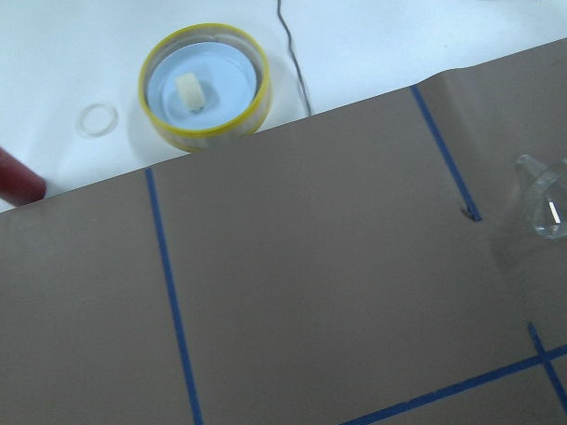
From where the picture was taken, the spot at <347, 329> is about 52.5 cm away.
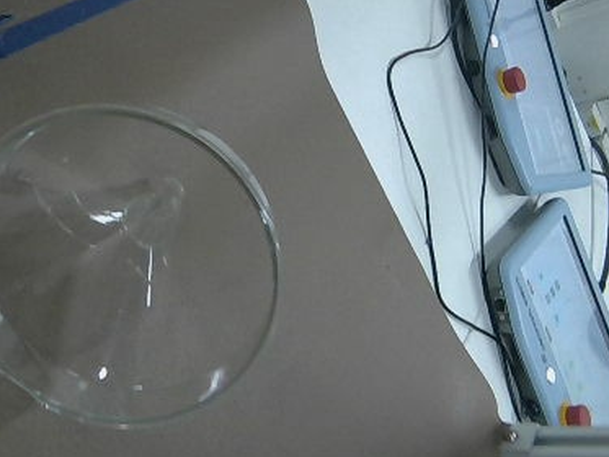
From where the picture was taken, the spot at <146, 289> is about 32.8 cm away.
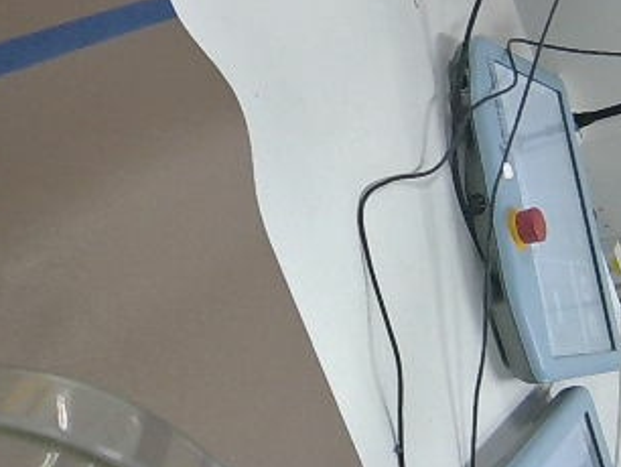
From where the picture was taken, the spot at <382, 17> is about 74.3 cm away.
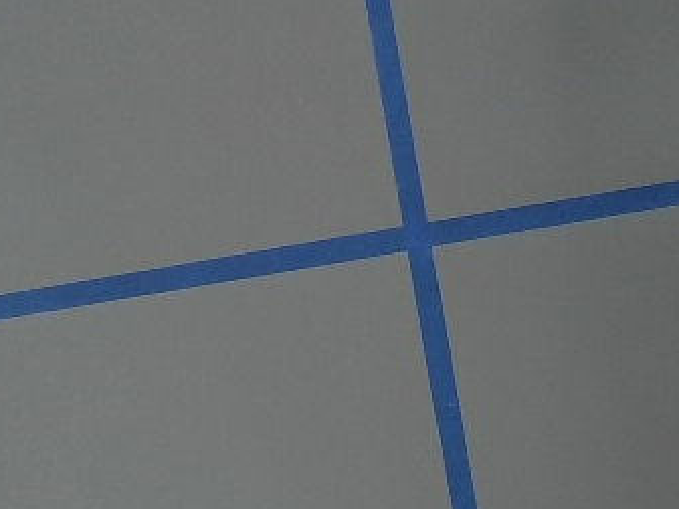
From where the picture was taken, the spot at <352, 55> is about 38.4 cm away.
